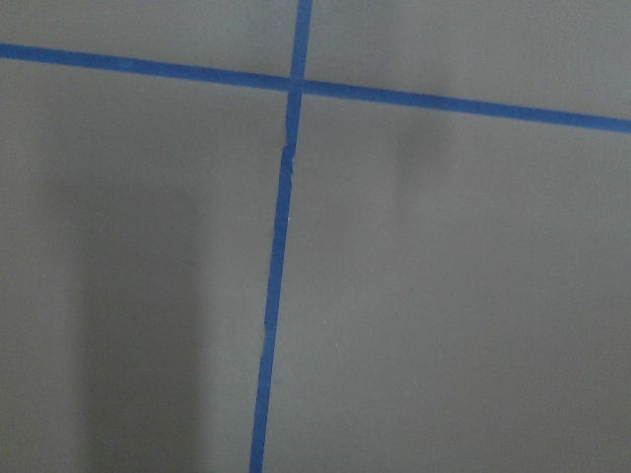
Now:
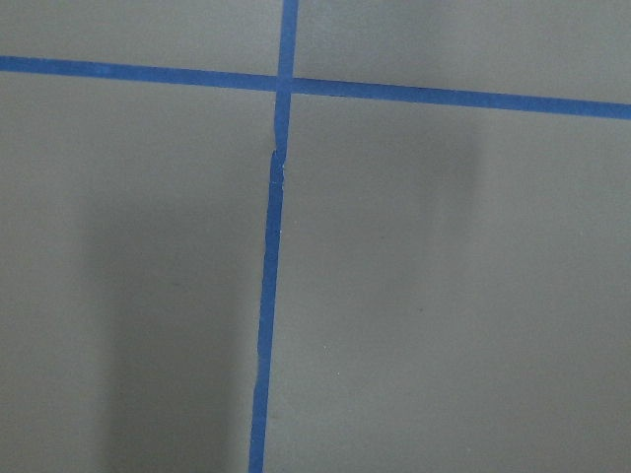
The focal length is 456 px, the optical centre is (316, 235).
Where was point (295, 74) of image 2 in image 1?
[306, 76]
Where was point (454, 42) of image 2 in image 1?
[449, 54]
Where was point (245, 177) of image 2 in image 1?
[257, 169]
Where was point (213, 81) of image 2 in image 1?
[230, 79]
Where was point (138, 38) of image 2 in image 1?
[161, 36]
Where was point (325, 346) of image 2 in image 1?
[325, 322]
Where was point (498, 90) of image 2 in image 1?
[486, 98]
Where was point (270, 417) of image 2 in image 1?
[275, 383]
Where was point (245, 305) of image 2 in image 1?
[255, 285]
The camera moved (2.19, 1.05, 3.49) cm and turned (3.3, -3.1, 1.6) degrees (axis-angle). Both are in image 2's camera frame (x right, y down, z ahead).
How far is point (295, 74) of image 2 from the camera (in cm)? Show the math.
Match in image 1: (306, 76)
Lens distortion: small
Corrected for the turn = (306, 76) rotated by (-3.3, 3.1, -1.6) degrees = (327, 105)
Disparity in x = 327 - 295 = 32 px
Pixels from centre = 327 - 316 = 11 px
Depth = (focal length * move right - pixels from centre * move ahead) / disparity = (456 * 2.19 - 11 * 3.49) / 32 = (998.64 - 38.39) / 32 = 960.25 / 32 = 30.0 cm
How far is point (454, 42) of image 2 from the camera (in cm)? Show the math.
Match in image 1: (449, 54)
Lens distortion: small
Corrected for the turn = (449, 54) rotated by (-3.3, 3.1, -1.6) degrees = (468, 77)
Disparity in y = 77 - 42 = 35 px
Pixels from centre = 77 - 235 = -158 px
Depth = (focal length * move down - pixels from centre * move ahead) / disparity = (456 * 1.05 - (-158) * 3.49) / 35 = (478.8 - (-551.42)) / 35 = 1030.22 / 35 = 29.4 cm
